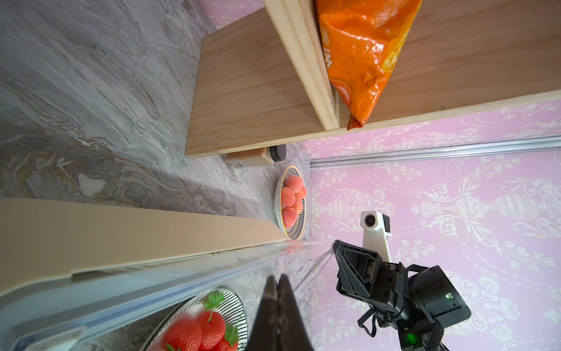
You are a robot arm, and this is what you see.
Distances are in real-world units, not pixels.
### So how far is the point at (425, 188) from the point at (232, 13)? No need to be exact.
The distance is about 83 centimetres.

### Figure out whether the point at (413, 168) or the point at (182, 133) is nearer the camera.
The point at (182, 133), it seems.

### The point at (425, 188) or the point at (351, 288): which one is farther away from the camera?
That's the point at (425, 188).

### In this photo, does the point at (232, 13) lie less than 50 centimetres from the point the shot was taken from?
Yes.

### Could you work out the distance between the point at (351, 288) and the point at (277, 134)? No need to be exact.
Estimated: 25 centimetres.

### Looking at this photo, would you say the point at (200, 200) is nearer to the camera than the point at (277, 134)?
No.

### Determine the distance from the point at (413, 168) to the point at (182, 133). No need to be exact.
~85 centimetres

